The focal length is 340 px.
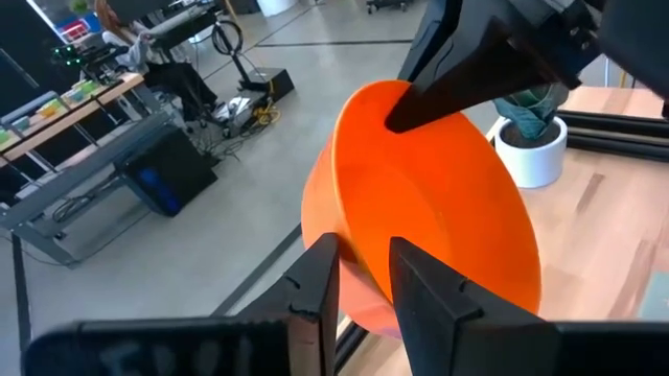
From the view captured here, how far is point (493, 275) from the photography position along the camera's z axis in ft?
0.562

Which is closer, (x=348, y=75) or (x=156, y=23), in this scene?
(x=156, y=23)

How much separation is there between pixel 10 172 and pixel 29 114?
1.408 feet

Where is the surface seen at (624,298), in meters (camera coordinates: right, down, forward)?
(0.315, 0.117, 0.367)

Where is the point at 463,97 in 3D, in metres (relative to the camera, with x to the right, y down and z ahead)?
(0.057, -0.042, 0.152)

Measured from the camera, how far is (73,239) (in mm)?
2765

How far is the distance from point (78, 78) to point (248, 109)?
1325 mm

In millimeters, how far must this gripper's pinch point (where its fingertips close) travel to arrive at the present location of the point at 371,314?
25

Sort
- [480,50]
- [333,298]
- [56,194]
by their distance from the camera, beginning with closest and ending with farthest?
[333,298]
[480,50]
[56,194]

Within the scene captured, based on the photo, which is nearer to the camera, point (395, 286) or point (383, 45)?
point (395, 286)

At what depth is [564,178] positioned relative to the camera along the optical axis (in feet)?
1.658

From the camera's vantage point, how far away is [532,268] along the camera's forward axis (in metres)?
0.160

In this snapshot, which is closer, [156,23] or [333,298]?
[333,298]

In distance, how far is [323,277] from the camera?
2.98 inches

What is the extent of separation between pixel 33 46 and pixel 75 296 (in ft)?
7.425

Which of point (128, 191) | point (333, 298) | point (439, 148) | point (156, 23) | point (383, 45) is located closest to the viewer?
point (333, 298)

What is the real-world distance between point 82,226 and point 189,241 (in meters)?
1.397

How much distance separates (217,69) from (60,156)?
178.7 centimetres

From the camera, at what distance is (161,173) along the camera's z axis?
2.336 metres

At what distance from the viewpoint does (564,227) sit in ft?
1.478

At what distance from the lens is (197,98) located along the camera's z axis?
2.953m

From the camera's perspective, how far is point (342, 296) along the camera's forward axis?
12.0cm

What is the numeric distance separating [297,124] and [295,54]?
5.686ft

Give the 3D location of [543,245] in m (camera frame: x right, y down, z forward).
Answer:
(0.271, 0.072, 0.443)

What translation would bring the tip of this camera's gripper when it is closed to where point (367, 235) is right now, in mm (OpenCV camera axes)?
(5, 3, 61)

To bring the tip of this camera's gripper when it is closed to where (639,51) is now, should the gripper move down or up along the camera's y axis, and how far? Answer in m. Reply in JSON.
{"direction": "up", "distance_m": 0.051}

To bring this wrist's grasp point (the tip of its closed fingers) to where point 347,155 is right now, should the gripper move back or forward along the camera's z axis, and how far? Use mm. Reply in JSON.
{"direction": "forward", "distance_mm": 59}
